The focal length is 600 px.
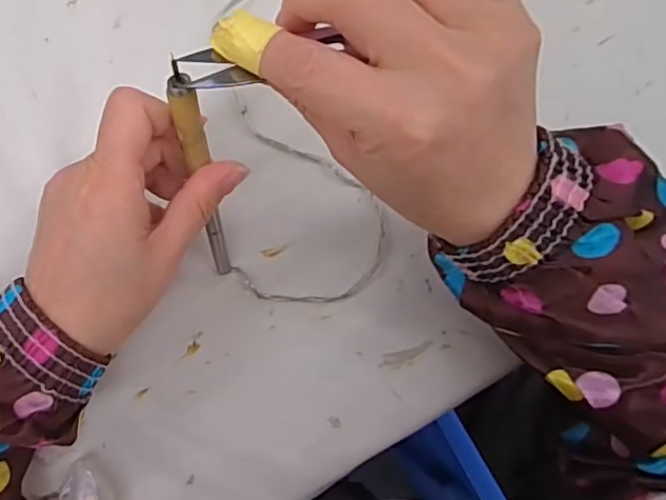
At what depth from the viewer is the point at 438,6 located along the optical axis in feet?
0.671

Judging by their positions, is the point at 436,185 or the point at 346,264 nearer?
the point at 436,185

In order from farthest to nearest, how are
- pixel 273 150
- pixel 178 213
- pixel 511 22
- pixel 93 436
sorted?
pixel 273 150, pixel 93 436, pixel 178 213, pixel 511 22

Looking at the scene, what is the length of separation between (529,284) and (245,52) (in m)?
0.147

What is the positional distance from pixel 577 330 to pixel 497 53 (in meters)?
0.125

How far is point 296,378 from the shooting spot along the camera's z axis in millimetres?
335

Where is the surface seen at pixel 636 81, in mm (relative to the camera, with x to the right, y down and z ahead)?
(173, -97, 406)

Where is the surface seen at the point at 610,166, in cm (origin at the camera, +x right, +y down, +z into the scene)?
(10.6, -3.1, 26.8)

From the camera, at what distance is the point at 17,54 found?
1.058 feet

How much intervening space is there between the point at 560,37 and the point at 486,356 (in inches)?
7.79

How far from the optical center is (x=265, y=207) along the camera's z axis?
1.141 feet

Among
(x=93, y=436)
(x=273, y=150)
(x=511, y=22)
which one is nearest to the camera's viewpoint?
(x=511, y=22)

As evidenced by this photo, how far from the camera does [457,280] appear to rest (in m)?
0.296

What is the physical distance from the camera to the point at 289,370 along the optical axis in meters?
0.335

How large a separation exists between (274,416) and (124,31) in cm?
23.9

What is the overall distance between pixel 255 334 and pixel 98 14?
0.208m

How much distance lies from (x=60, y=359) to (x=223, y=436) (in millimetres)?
117

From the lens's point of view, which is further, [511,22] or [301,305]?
[301,305]

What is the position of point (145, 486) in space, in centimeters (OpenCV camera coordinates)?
(-10.2, 13.0, 30.4)

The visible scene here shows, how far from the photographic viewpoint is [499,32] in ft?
0.692

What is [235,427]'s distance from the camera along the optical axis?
1.054 ft

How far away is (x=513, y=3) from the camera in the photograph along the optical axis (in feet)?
0.711

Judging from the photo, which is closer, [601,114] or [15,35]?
[15,35]
